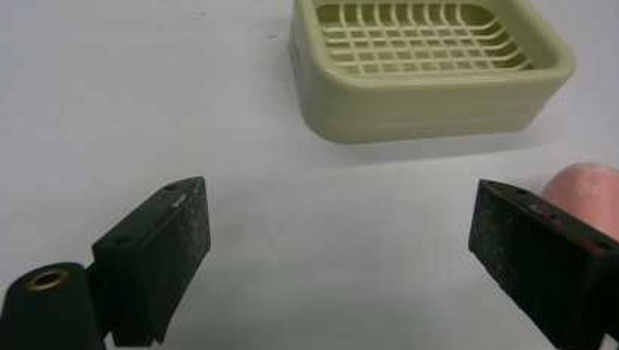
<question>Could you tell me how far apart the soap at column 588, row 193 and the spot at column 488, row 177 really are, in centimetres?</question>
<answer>3.8</answer>
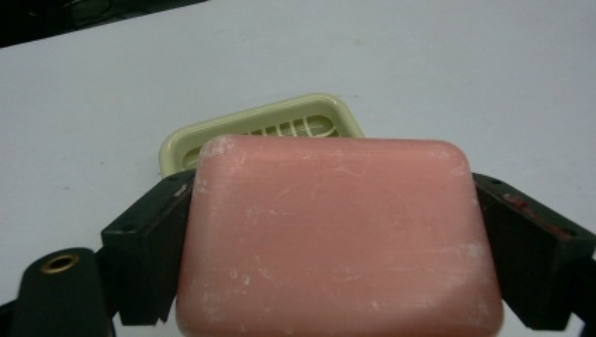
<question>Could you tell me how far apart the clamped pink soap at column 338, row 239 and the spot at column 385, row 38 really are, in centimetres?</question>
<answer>26.9</answer>
